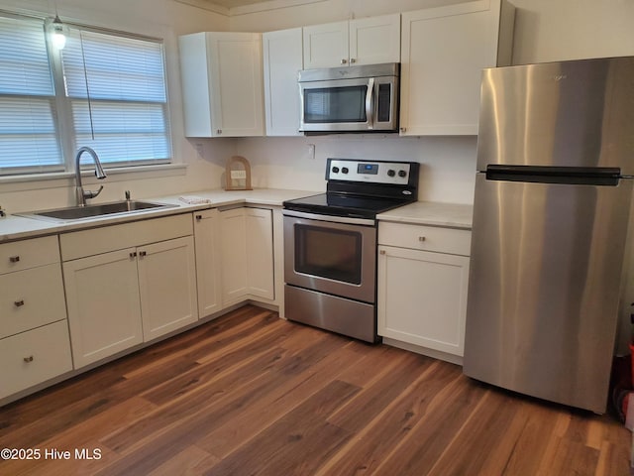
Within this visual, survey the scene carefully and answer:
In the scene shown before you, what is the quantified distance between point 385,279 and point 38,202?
2237mm

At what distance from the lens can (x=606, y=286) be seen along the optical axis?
84.5 inches

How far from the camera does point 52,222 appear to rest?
258 cm

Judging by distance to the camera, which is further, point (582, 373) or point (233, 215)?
point (233, 215)

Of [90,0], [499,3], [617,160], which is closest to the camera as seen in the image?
[617,160]

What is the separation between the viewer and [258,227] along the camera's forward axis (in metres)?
3.57

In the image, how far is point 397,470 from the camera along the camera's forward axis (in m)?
1.98

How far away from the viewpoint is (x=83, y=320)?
2662mm

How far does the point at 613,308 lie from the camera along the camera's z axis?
2145 millimetres

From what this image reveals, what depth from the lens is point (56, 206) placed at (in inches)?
120

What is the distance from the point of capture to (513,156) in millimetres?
2273

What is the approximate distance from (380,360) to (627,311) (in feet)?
4.75

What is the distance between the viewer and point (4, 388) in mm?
2367

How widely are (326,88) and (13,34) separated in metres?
1.93

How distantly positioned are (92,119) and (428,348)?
2.72 meters

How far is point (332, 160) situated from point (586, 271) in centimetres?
202

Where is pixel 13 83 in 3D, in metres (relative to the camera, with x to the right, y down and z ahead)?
(-1.82, -0.92, 2.82)

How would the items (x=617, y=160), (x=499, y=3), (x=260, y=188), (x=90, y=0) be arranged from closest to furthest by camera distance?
(x=617, y=160), (x=499, y=3), (x=90, y=0), (x=260, y=188)

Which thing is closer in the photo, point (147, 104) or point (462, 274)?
point (462, 274)

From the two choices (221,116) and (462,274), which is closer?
(462,274)

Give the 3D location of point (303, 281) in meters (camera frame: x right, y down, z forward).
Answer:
(-0.10, 0.31, 3.38)

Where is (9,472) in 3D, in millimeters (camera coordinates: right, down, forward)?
(-1300, 990, 1986)

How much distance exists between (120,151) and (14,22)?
98 cm
